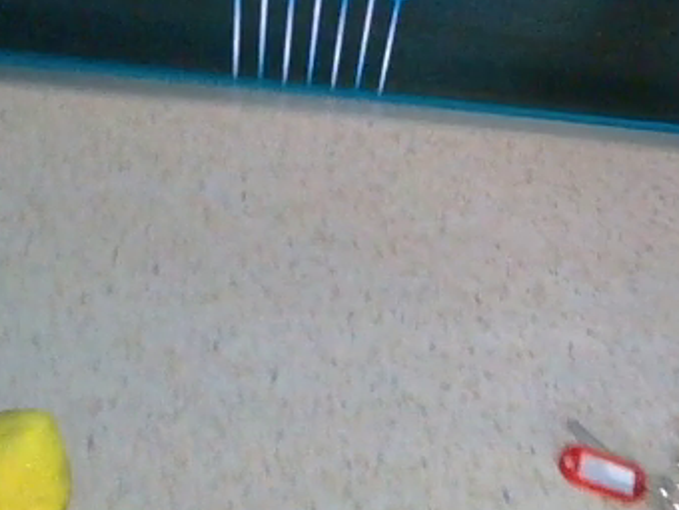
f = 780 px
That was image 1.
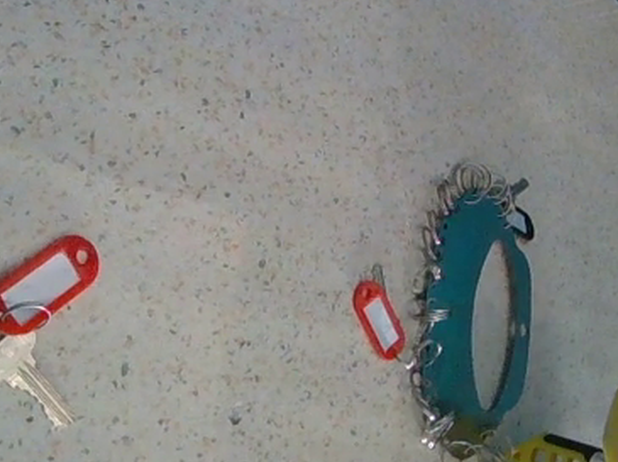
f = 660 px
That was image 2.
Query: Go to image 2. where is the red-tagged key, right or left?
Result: left
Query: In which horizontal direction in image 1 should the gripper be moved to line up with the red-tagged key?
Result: right
